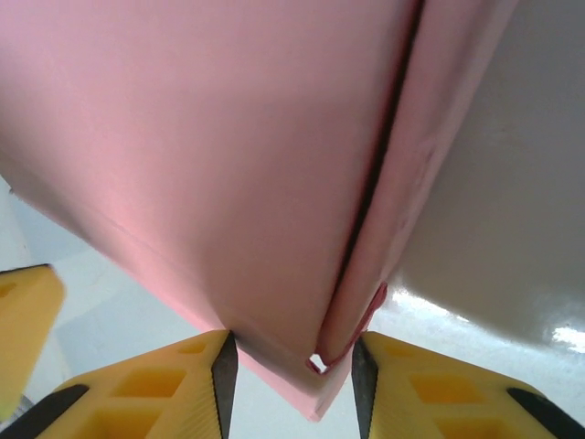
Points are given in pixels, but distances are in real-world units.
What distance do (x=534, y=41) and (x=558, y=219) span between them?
3.7 cm

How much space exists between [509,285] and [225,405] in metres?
0.074

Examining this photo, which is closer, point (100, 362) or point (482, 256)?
point (482, 256)

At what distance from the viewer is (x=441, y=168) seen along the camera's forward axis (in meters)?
0.087

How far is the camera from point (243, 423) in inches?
6.96

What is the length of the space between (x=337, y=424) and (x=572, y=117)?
0.128 meters

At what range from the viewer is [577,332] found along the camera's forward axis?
8.3 cm

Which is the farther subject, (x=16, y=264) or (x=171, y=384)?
(x=16, y=264)

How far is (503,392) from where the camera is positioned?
2.43 inches

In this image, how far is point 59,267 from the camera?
0.234 metres

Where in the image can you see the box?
(201, 165)

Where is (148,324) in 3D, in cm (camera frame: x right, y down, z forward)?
(-7.7, 5.7, 19.4)

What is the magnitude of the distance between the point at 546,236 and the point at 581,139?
0.86 inches

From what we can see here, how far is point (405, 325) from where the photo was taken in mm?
108

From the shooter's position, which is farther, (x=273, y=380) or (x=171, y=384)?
(x=273, y=380)

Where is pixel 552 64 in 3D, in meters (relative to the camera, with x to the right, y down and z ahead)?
(0.051, -0.030, 0.069)

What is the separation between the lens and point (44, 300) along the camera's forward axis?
0.103 metres

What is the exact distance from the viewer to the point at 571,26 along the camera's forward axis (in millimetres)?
66
